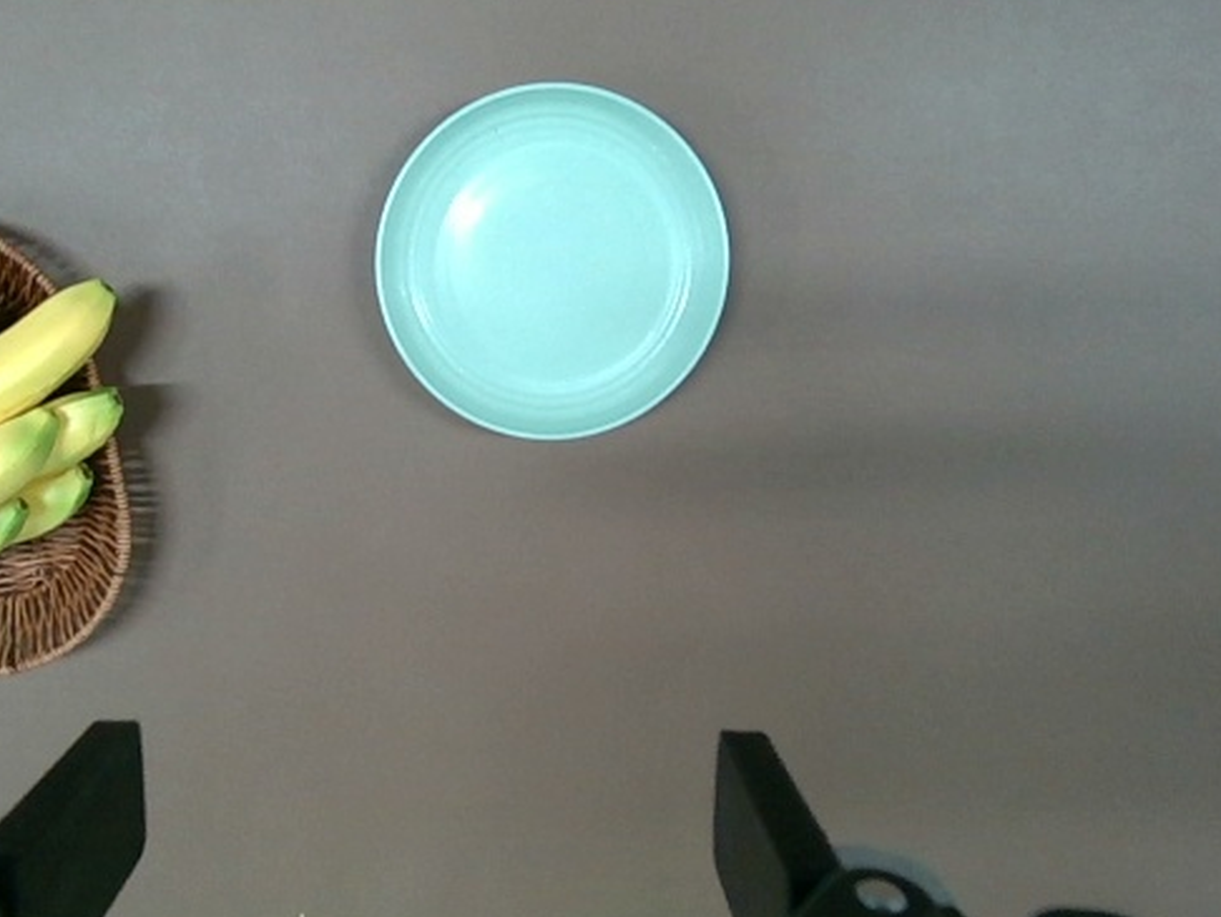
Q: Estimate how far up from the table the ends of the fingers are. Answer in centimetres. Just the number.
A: 42.9
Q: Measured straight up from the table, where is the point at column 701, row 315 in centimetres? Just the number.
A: 2.0
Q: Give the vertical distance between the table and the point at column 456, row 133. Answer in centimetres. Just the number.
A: 1.6
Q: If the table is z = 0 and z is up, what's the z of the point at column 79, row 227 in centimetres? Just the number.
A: 0.0
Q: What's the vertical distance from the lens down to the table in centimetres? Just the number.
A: 57.7
